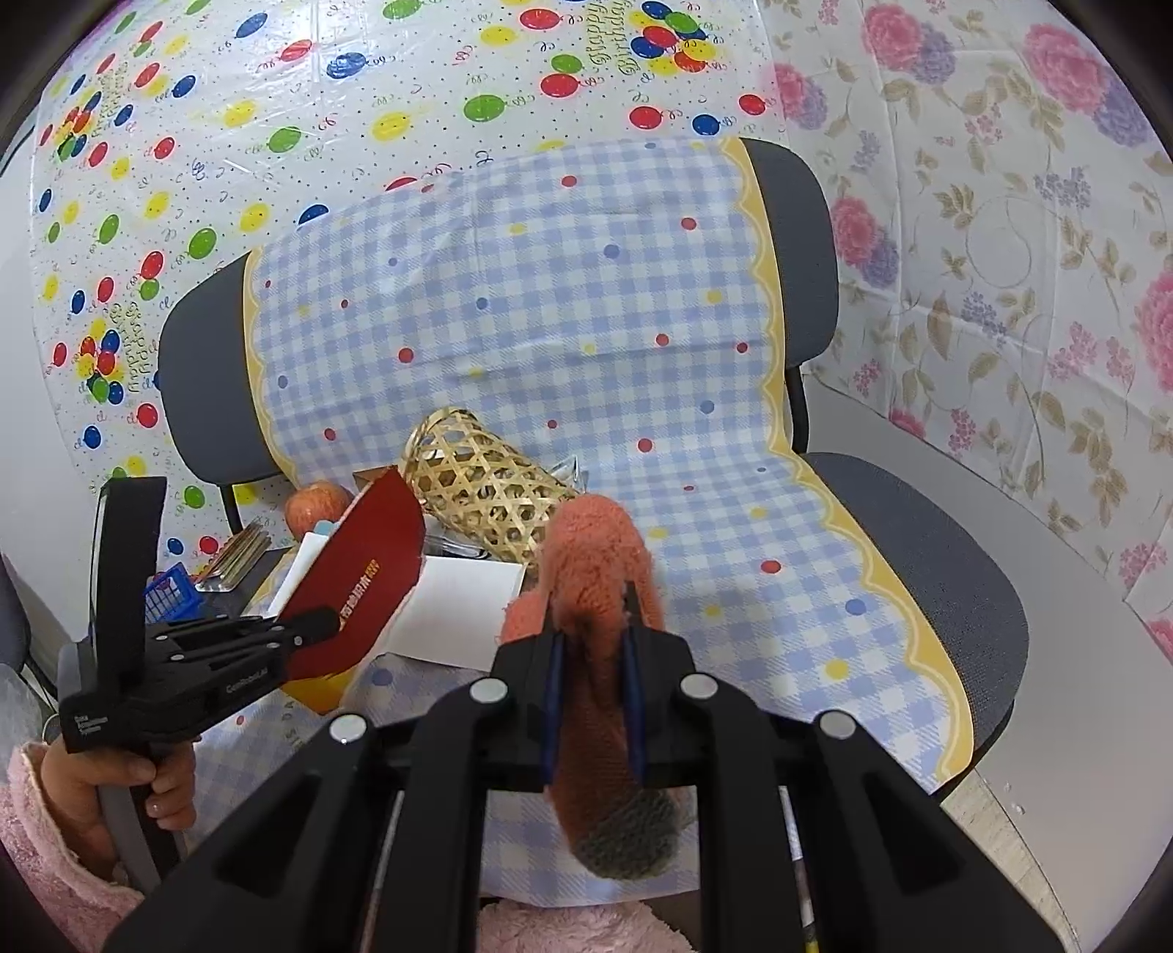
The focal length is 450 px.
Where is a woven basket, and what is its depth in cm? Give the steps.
Pixel: (486, 491)
Edge pixels: (450, 528), (512, 446)
Size in pixels = sqrt((512 - 450)^2 + (528 - 446)^2) = 103 px
Physical size: about 7.6 cm
Depth = focal length * physical size / size in pixels = 450 * 7.6 / 103 = 33.2 cm
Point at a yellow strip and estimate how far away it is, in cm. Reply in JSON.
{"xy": [926, 657], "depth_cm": 20.2}
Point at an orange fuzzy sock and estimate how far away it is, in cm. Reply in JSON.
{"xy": [616, 825], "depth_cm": 8.3}
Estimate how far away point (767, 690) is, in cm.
22.2
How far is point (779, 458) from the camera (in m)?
0.437
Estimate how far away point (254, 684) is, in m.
0.137
